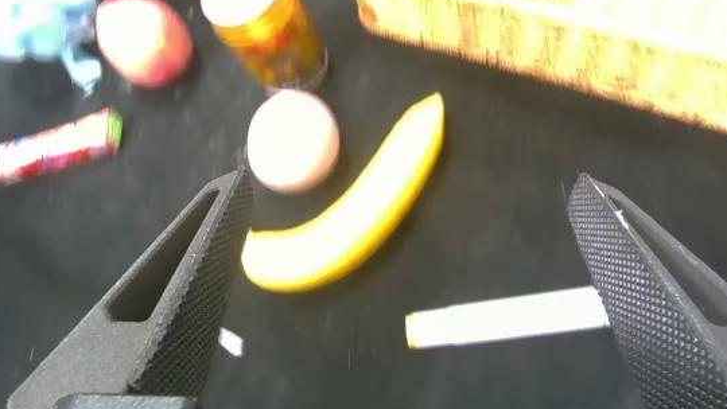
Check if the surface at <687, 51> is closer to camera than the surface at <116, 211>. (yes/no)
Yes.

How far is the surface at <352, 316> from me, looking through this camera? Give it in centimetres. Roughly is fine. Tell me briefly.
30 cm.

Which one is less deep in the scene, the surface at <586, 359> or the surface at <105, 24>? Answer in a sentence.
The surface at <586, 359> is the nearer one.

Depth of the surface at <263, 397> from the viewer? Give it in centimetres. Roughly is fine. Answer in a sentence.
I'd estimate 30 cm.

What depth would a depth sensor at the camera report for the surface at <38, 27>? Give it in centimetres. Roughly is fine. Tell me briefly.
About 41 cm.

